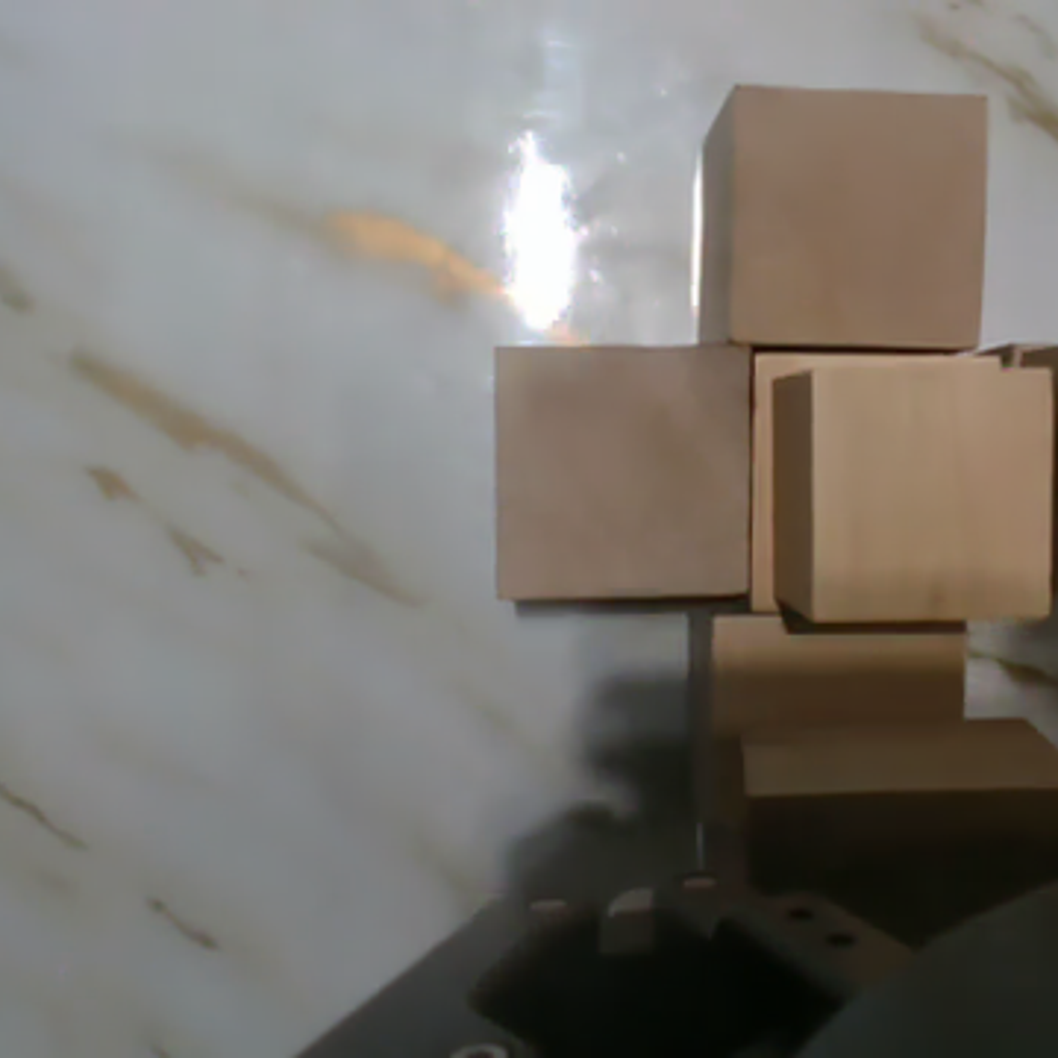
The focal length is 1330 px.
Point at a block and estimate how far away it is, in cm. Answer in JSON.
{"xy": [841, 171], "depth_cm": 30.0}
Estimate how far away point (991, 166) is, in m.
0.364
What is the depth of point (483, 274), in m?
0.355
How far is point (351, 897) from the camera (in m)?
0.361
